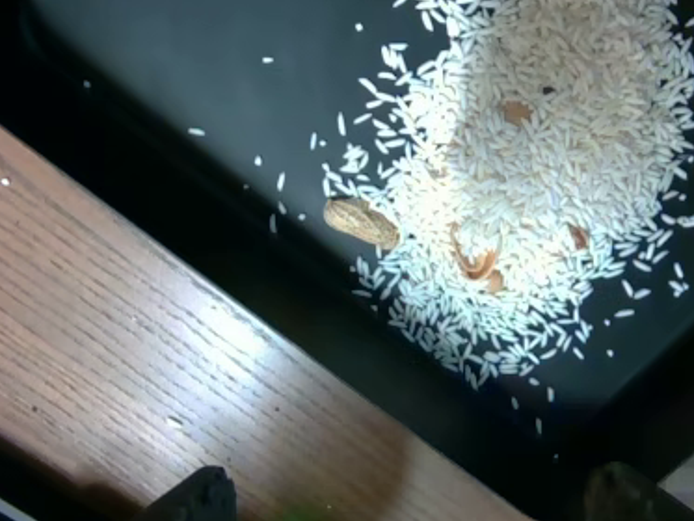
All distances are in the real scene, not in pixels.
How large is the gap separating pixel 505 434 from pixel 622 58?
13.9 cm

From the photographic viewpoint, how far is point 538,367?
0.223 metres

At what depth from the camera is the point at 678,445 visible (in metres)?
0.188

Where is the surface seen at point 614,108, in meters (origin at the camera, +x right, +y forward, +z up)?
(0.087, 0.189, 0.049)

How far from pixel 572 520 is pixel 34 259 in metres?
0.220

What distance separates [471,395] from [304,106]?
12.2 cm

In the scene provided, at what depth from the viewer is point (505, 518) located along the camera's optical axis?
0.814ft

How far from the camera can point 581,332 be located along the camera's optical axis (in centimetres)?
21.6

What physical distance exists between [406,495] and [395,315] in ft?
0.277

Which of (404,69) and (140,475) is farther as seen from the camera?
(140,475)

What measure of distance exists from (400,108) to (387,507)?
16.5 cm

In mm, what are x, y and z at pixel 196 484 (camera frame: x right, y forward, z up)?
(-21, 84, -31)

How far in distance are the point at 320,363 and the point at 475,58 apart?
108mm

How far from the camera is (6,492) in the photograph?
0.254 metres

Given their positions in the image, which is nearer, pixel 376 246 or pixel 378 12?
pixel 378 12

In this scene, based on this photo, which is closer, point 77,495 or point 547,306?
point 547,306

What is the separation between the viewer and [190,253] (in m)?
0.190

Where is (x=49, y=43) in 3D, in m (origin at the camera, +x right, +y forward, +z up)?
(-0.099, 0.215, 0.072)

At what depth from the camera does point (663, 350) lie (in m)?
0.213

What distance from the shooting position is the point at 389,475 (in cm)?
25.0

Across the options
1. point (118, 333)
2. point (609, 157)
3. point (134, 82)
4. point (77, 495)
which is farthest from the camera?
point (77, 495)

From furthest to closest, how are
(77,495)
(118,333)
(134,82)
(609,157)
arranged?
1. (77,495)
2. (118,333)
3. (134,82)
4. (609,157)

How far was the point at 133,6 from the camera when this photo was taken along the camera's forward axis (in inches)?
8.13
